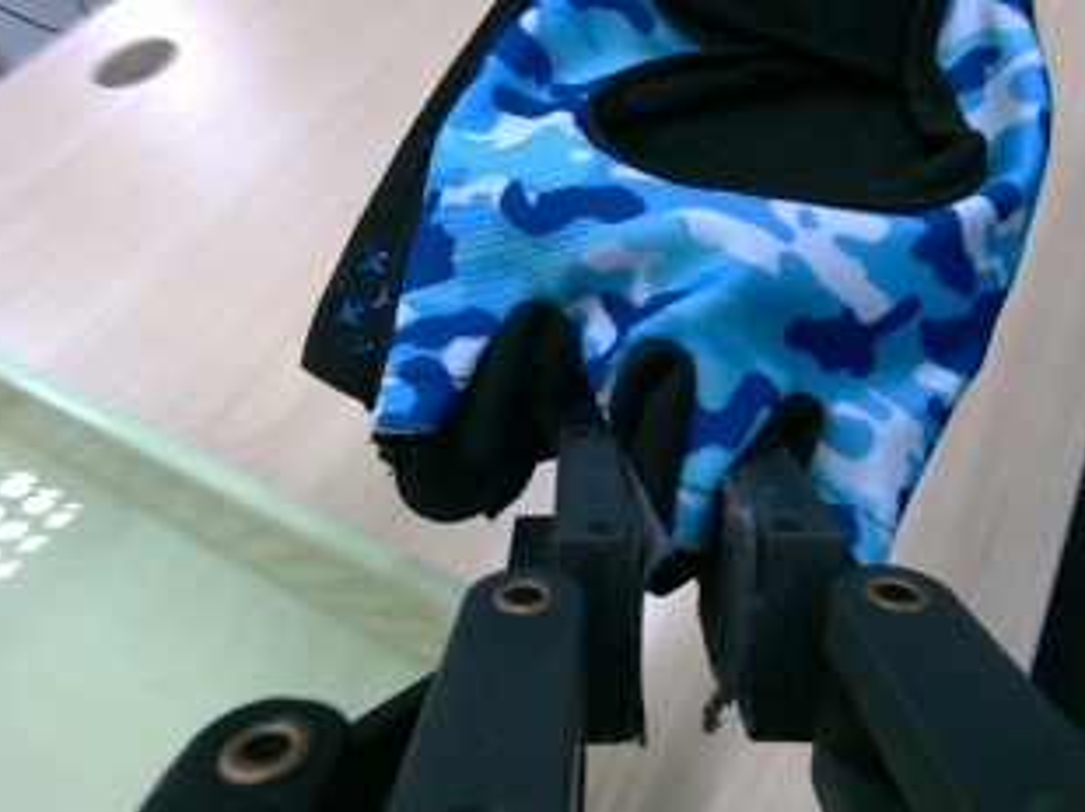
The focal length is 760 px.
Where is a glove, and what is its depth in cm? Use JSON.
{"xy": [687, 243], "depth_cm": 8.7}
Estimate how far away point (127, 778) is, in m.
0.212
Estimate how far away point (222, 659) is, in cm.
22.7
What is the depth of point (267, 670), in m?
0.223
